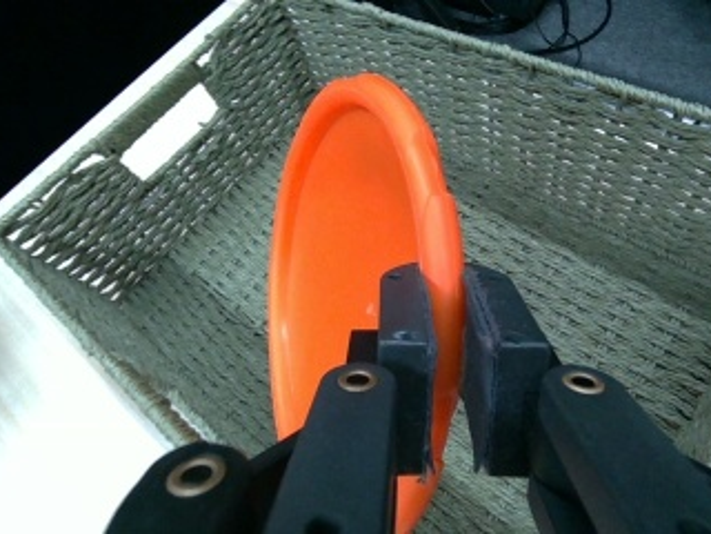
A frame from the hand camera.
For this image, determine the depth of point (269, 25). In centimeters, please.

around 37.2 cm

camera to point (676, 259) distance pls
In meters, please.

around 0.293 m

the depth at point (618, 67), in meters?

around 1.383 m

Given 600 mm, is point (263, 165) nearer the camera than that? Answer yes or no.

yes

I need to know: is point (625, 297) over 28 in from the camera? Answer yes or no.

no

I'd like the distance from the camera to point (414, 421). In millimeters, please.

around 75 mm

